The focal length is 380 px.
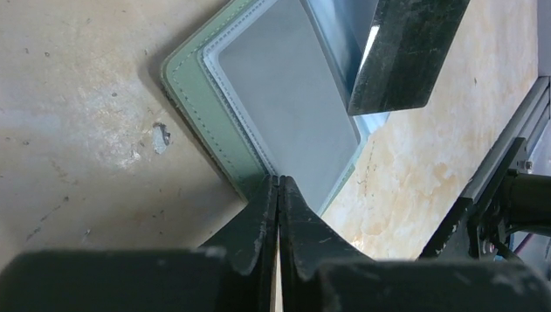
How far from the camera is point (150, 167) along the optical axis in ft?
0.39

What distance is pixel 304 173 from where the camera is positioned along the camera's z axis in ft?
0.53

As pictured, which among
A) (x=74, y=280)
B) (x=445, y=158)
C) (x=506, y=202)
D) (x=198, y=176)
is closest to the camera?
(x=74, y=280)

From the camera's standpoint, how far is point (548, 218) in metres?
0.37

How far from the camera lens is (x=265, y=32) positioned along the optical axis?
5.41 inches

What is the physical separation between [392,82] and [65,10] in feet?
0.46

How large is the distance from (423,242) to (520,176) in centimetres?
18.9

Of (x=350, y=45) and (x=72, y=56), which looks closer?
(x=72, y=56)

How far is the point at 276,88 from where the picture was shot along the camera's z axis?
0.14 metres

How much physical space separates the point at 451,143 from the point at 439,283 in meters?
0.31

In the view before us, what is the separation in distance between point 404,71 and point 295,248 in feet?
0.42

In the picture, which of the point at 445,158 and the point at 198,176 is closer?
the point at 198,176

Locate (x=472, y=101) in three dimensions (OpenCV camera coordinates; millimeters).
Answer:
(181, -50, 340)

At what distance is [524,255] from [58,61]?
596 millimetres

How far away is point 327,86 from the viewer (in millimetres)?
166

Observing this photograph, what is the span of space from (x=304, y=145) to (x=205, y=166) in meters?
0.05

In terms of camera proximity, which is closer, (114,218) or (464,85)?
(114,218)

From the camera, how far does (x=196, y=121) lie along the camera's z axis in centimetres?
12.4

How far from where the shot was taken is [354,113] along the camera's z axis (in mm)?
182

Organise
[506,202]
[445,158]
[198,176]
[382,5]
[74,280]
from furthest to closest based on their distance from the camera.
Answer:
[506,202]
[445,158]
[382,5]
[198,176]
[74,280]

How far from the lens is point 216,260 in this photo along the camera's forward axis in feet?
0.11

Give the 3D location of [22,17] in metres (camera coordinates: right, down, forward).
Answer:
(-0.062, -0.034, 0.090)

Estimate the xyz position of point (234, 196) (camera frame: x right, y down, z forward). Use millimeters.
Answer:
(-16, 15, 145)
